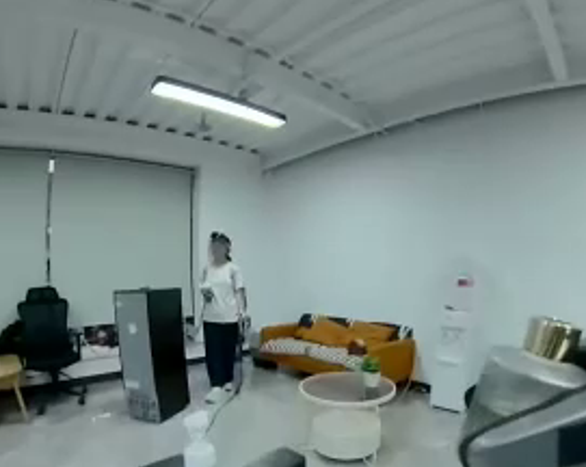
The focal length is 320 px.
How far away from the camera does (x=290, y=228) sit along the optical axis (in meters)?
4.64

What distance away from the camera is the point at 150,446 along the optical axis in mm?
1966

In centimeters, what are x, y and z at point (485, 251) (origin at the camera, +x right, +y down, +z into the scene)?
(173.7, 10.0, 268.0)

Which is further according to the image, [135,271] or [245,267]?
[245,267]

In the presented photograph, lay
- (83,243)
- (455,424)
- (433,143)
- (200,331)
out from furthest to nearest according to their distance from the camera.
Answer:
(200,331)
(83,243)
(433,143)
(455,424)

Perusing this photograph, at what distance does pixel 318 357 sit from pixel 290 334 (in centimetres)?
87.1

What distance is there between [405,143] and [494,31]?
4.913ft

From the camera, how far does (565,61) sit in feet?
6.89

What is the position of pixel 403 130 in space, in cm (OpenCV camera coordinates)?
(116.3, -116.3, 350.7)

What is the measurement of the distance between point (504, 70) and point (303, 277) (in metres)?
3.25

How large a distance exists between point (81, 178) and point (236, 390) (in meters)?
3.13

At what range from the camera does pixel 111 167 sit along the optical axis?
4077 millimetres

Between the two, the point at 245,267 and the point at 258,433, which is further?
the point at 245,267

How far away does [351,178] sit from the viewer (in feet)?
13.01

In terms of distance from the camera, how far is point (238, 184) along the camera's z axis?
4.99 meters

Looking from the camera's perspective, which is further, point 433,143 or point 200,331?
point 200,331

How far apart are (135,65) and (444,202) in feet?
10.23

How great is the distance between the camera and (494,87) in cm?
257.8

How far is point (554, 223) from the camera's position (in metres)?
2.27

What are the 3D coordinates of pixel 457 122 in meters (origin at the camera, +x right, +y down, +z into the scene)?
(1.580, -1.182, 3.061)

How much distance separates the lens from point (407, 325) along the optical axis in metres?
3.16

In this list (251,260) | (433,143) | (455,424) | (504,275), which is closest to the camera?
(455,424)

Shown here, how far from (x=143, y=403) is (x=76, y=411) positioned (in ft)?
2.70
